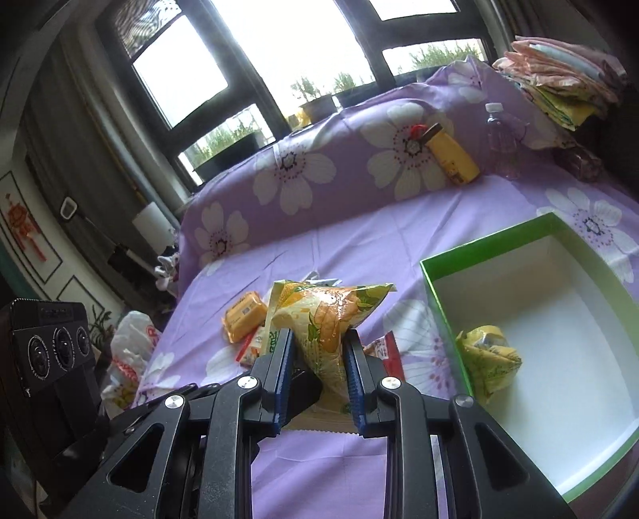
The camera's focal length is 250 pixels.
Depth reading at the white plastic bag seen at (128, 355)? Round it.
The white plastic bag seen at (128, 355) has a depth from the camera of 62 cm.
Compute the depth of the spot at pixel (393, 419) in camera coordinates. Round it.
Along the camera's viewing axis, the spot at pixel (393, 419) is 6 cm out.
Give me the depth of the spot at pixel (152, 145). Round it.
The camera's distance to the spot at pixel (152, 145) comes out to 103 cm.
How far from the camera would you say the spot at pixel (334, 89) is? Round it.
From where the picture was taken, the spot at pixel (334, 89) is about 100 cm away.
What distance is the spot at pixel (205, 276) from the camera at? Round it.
The distance between the lens and the spot at pixel (205, 276) is 63 cm.
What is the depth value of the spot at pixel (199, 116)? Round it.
Relative to the camera, the spot at pixel (199, 116) sits at a depth of 101 cm.
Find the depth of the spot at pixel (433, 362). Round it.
The range from the camera to the spot at pixel (433, 362) is 23 cm.
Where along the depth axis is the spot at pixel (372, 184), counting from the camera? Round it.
The distance from the camera to the spot at pixel (372, 184) is 52 cm.
